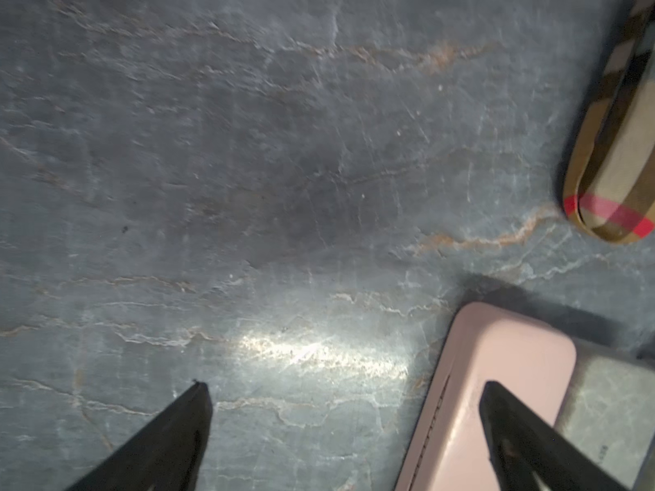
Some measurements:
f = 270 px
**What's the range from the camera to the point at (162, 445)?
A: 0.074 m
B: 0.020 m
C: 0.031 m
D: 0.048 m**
A

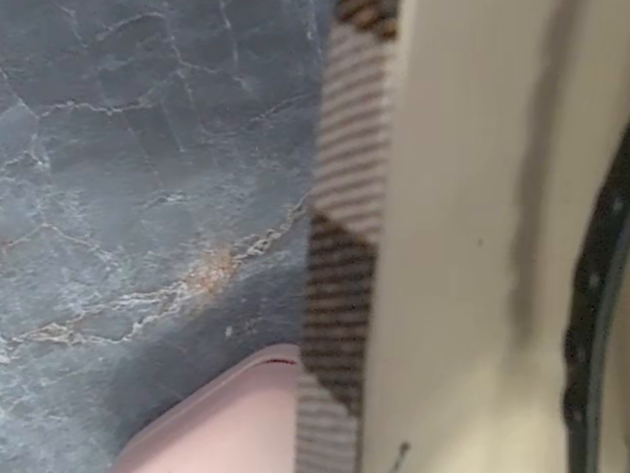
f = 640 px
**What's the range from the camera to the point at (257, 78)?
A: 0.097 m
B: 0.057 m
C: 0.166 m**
C

